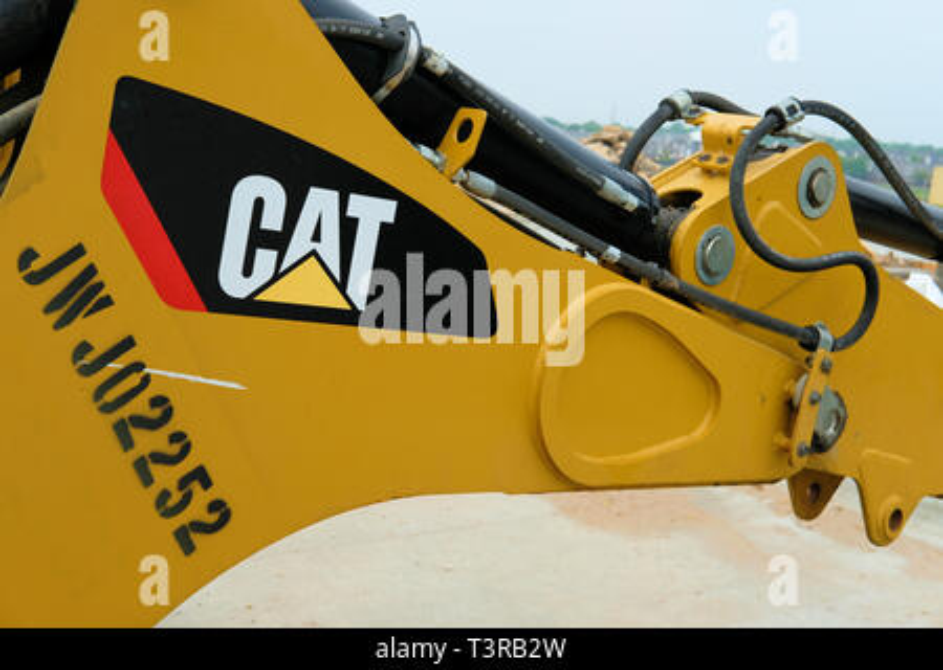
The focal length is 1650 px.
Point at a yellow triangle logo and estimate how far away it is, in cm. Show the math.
Location: (306, 287)
Opposite edges: (256, 296), (342, 294)
Size in pixels = √((342 − 256)² + (296 − 294)²) = 86 px
Real size ≈ 11.9 cm
Depth = focal length × real size ÷ size in pixels = 1650 × 11.9 ÷ 86 = 228.3 cm
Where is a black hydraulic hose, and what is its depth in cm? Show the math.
Location: (633, 262)
Opposite edges: (462, 183), (814, 346)
Size in pixels = √((814 − 462)² + (346 − 183)²) = 388 px
Real size ≈ 62.8 cm
Depth = focal length × real size ÷ size in pixels = 1650 × 62.8 ÷ 388 = 267.1 cm
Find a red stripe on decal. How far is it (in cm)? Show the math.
Location: (145, 231)
Opposite edges: (110, 132), (191, 310)
Size in pixels = √((191 − 110)² + (310 − 132)²) = 196 px
Real size ≈ 25.7 cm
Depth = focal length × real size ÷ size in pixels = 1650 × 25.7 ÷ 196 = 216.4 cm
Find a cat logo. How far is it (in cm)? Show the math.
Location: (265, 216)
Opposite edges: (105, 153), (491, 304)
Size in pixels = √((491 − 105)² + (304 − 153)²) = 414 px
Real size ≈ 56.1 cm
Depth = focal length × real size ÷ size in pixels = 1650 × 56.1 ÷ 414 = 223.6 cm
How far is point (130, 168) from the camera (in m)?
2.157
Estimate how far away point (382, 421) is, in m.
2.378
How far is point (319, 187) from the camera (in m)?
2.287
